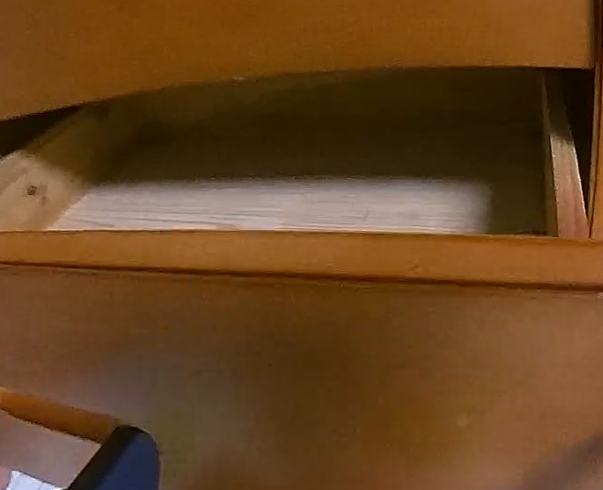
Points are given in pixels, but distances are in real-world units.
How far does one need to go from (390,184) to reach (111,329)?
0.238 meters

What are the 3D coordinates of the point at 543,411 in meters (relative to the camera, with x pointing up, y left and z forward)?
(-0.037, -0.052, 0.111)

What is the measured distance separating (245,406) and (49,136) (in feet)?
1.062

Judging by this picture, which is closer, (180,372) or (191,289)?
(191,289)

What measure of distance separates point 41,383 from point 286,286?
12.2 centimetres

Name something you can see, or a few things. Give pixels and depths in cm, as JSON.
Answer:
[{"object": "two-drawer cabinet", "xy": [285, 6], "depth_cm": 21.9}]

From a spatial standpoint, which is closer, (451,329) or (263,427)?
(451,329)

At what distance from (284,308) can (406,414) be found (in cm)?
3.9

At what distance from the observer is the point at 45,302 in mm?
151

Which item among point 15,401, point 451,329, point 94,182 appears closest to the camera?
point 451,329

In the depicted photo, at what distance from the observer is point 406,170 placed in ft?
1.177

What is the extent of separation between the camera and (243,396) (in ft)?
0.466

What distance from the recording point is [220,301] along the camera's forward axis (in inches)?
4.86

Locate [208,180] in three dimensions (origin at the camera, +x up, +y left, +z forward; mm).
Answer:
(47, 68, 404)

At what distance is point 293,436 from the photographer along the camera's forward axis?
0.480ft

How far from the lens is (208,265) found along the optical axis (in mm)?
121

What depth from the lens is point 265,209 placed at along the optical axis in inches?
13.97

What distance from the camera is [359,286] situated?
10.7 centimetres
